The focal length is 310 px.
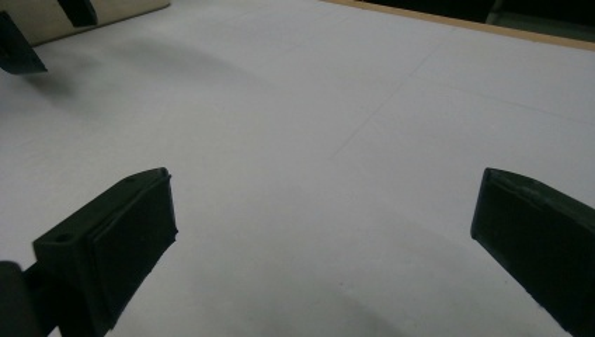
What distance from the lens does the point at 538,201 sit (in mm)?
69

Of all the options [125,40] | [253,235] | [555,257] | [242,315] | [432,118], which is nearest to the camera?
[555,257]

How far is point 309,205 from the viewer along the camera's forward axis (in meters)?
0.16

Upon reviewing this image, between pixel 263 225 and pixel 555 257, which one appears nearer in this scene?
pixel 555 257

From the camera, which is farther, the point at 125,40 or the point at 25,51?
the point at 125,40

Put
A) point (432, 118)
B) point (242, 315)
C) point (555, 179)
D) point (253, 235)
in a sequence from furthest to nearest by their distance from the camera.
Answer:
1. point (432, 118)
2. point (555, 179)
3. point (253, 235)
4. point (242, 315)

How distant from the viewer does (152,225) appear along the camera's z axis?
0.08 m

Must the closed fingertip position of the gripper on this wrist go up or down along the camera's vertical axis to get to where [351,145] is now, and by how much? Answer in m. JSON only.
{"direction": "up", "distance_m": 0.022}

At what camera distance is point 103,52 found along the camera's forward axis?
1.012 feet

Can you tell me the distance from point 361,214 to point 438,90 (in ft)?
0.51

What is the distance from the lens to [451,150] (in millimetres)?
198

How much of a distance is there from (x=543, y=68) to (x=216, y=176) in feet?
1.04

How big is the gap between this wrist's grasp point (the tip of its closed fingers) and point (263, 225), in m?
0.05

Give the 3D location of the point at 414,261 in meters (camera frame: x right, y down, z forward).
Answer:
(0.054, 0.043, 0.140)

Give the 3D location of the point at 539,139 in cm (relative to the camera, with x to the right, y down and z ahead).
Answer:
(16.6, -1.9, 20.7)

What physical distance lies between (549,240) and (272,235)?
0.11m

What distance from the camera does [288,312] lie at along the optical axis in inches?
4.85

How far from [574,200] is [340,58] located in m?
0.26

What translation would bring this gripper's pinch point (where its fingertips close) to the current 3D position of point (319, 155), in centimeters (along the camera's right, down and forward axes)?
(0.5, -1.5, 8.2)

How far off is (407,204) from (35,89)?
305mm

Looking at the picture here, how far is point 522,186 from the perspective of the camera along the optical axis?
0.07 m

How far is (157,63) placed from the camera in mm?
291

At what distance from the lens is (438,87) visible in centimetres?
25.7

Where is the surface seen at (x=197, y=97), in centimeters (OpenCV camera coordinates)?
(-8.0, -5.7, 24.5)

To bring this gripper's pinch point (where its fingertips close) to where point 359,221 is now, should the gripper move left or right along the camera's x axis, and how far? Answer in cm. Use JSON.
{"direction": "right", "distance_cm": 2.3}

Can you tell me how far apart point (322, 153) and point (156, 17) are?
0.33 m

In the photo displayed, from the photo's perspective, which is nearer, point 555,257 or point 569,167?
point 555,257
